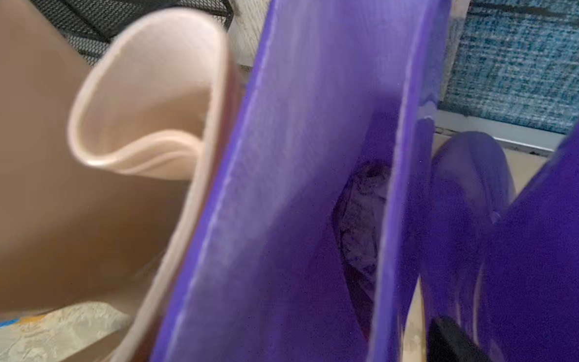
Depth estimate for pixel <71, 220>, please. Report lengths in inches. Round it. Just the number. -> 7
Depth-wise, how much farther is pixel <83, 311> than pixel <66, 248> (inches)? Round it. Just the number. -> 7
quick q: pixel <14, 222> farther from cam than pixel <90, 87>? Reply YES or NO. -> YES
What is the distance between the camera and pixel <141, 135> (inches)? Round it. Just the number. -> 4
